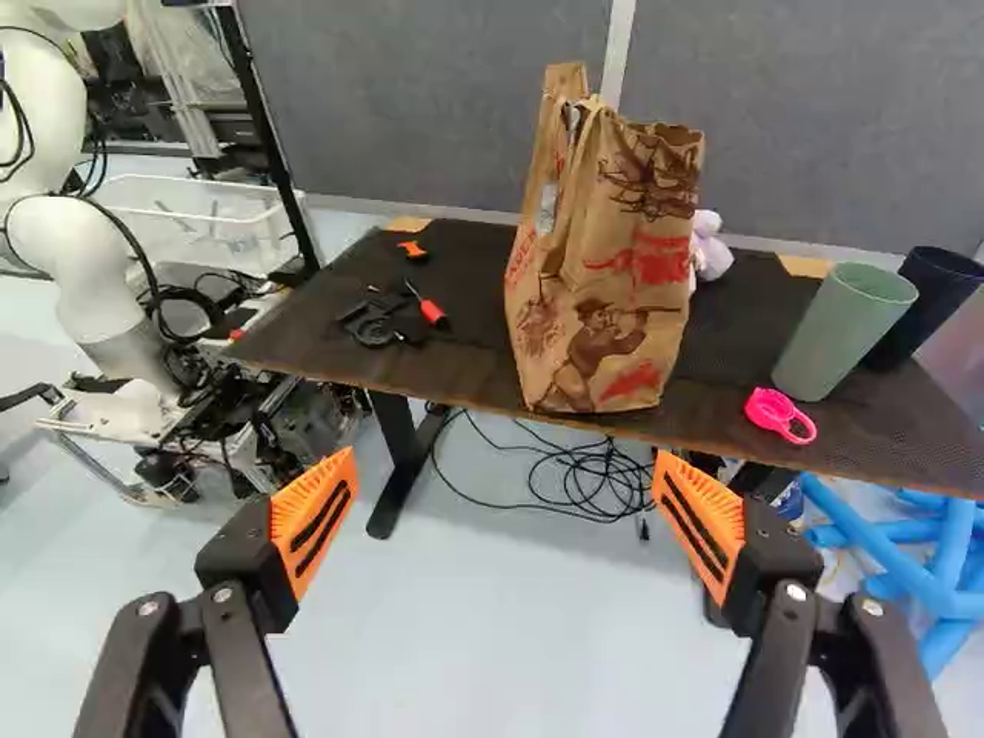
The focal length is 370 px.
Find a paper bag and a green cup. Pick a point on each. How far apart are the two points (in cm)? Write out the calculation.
Paper bag: pixel (608, 294), depth ≈ 35.7 cm
Green cup: pixel (844, 329), depth ≈ 42.2 cm
Gap in the image plane ≈ 29.7 cm
Depth gap = 42.2 − 35.7 = 6.5 cm
Straight-line distance = √(gap in the image plane² + depth gap²) = √(29.7² + 6.5²) = 30.4 cm
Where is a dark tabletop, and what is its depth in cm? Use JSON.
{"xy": [478, 269], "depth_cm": 76.8}
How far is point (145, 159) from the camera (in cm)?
391.9
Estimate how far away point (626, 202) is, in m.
0.30
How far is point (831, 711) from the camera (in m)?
0.75
